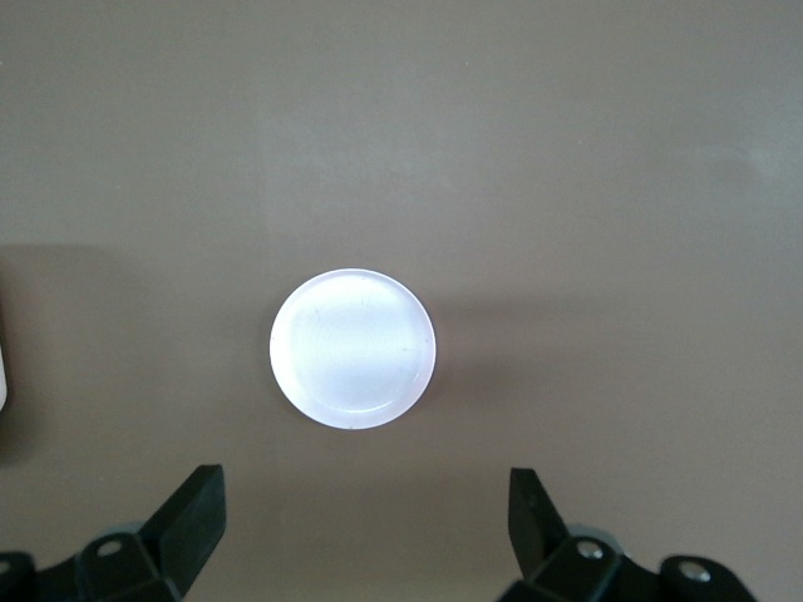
Give the depth of the pink plate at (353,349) relative to the camera.
=> ~56.1 centimetres.
Check: the pink plate lies to the left of the end effector? Return a boolean.
=> True
